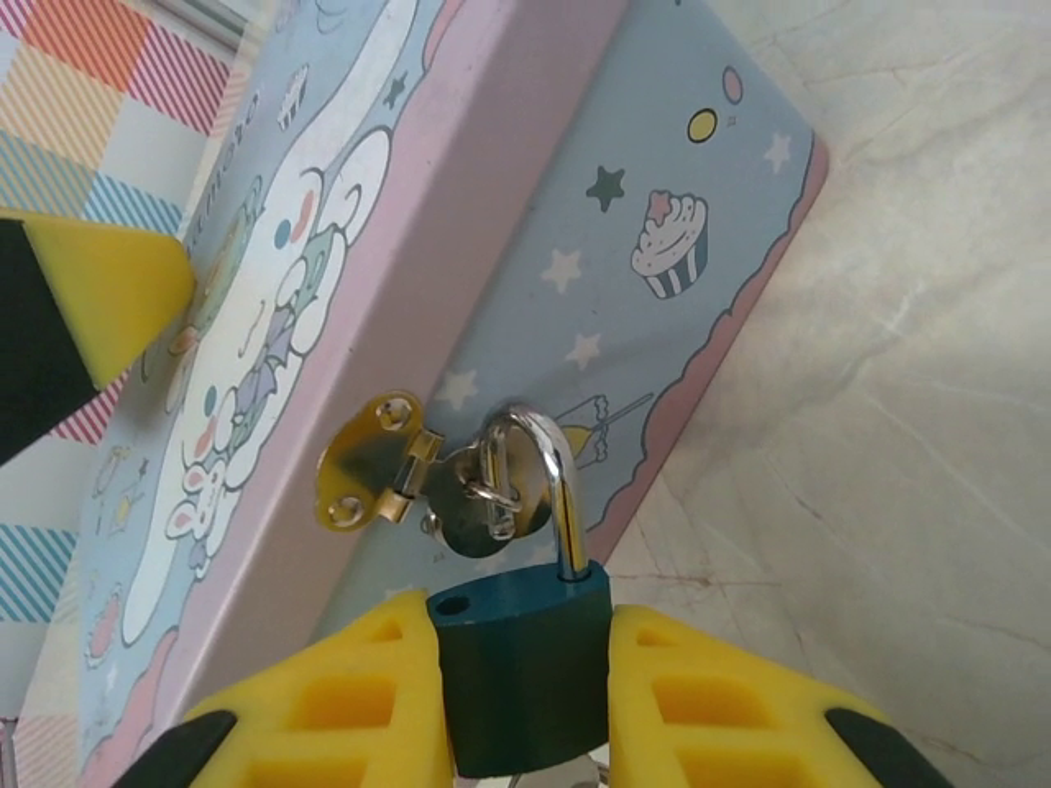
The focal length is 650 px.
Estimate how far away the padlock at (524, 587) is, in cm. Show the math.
True span ≈ 2.3 cm
Opposite edges: (429, 603), (604, 574)
Span in pixels = sqrt((604 - 429)^2 + (603 - 574)^2) = 177 px
Depth = focal length * true span / span in pixels = 650 * 2.3 / 177 = 8.4 cm
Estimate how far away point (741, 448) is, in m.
0.12
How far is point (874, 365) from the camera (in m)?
0.11
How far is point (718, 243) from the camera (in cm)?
11.4
